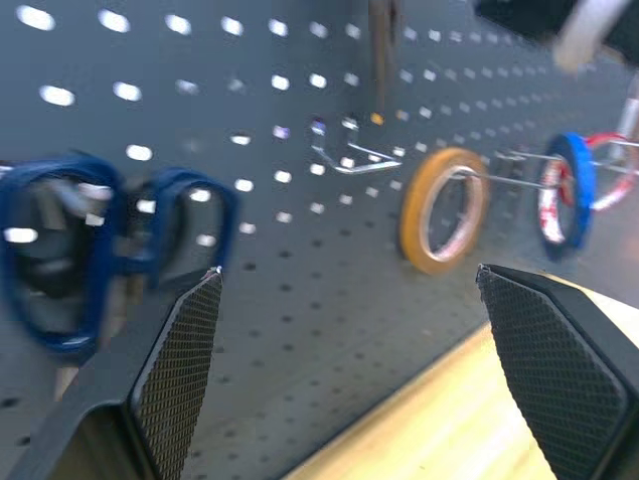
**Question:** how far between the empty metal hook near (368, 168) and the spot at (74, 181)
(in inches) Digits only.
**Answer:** 6.1

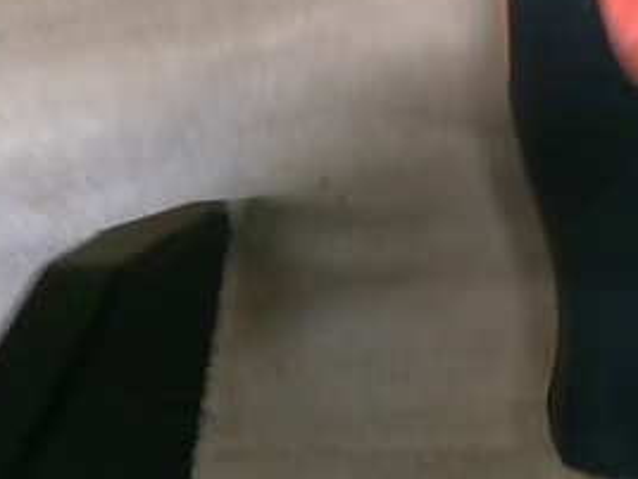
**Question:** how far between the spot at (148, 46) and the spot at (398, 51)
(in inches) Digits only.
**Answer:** 1.2

